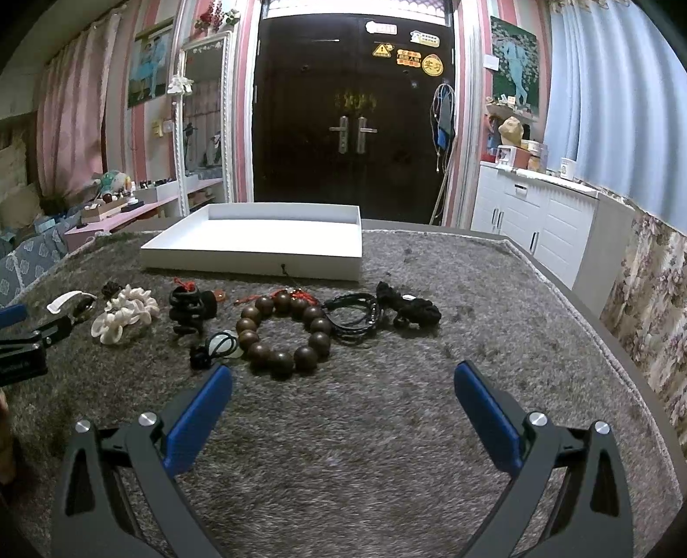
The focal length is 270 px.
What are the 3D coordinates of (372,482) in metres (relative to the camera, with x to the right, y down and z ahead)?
(0.017, 0.118, 0.122)

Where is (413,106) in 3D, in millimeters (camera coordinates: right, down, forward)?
(494, -1225, 1577)

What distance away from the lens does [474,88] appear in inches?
48.93

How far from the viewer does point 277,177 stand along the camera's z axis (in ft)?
6.097

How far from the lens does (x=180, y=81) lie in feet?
3.780

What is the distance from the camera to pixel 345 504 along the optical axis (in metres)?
0.110

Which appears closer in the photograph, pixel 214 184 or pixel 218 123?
pixel 218 123

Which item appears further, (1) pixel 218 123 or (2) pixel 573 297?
(1) pixel 218 123

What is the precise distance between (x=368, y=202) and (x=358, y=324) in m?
1.790

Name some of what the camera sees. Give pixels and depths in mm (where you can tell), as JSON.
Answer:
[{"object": "tray", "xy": [253, 263], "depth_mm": 325}, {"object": "black cord bracelet", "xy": [356, 317]}, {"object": "wooden bead bracelet", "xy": [284, 333]}]

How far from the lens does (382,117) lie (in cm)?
163.2

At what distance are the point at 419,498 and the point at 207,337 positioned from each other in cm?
21.6

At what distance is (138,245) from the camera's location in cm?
41.3

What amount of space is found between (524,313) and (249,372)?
0.315 meters

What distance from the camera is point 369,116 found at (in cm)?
163.2

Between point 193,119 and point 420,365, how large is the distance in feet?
6.735

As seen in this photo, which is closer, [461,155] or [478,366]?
[478,366]

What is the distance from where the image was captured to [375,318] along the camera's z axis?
0.816 feet
